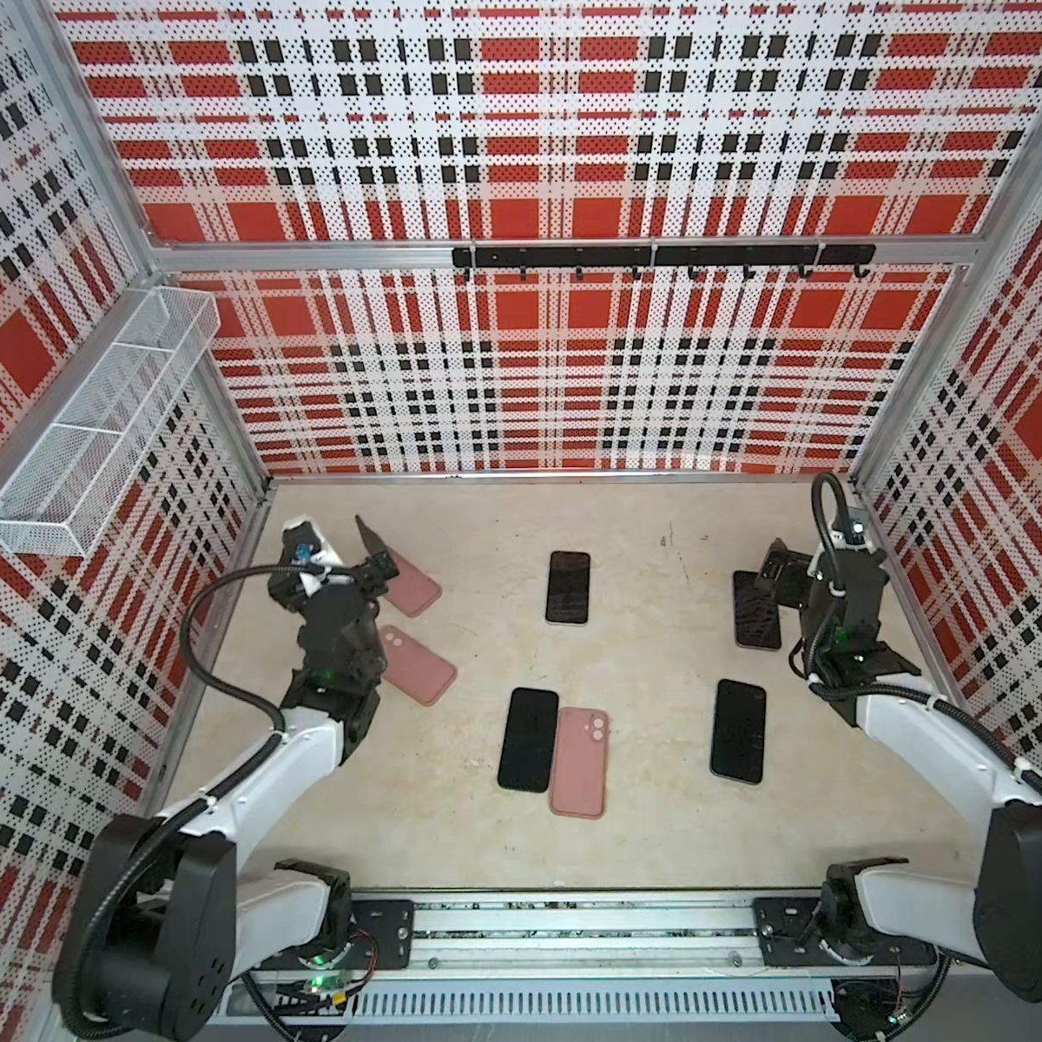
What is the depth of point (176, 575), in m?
1.005
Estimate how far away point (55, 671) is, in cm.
74.9
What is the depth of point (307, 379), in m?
1.110
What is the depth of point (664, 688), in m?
0.960
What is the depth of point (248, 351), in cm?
105.8
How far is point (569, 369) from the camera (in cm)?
110.9
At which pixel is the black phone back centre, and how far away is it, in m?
(568, 575), 1.069 m
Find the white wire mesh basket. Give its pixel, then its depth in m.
(72, 483), 0.711 m
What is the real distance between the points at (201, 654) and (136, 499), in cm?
28.2
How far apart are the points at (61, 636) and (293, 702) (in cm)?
36.0
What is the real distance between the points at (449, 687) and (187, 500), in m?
0.529
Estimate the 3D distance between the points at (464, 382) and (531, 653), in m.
0.488
